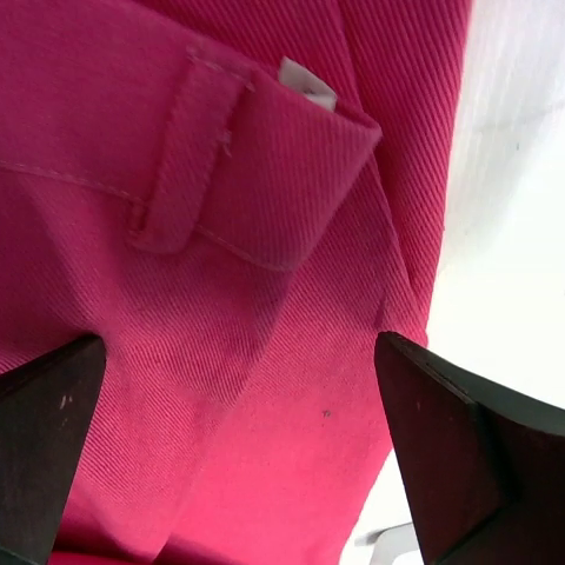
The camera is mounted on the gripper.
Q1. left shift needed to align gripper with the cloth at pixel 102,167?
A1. yes

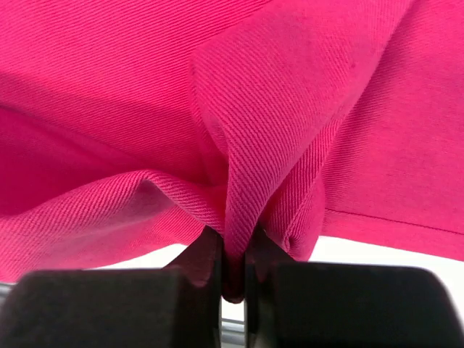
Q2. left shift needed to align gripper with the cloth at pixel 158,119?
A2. yes

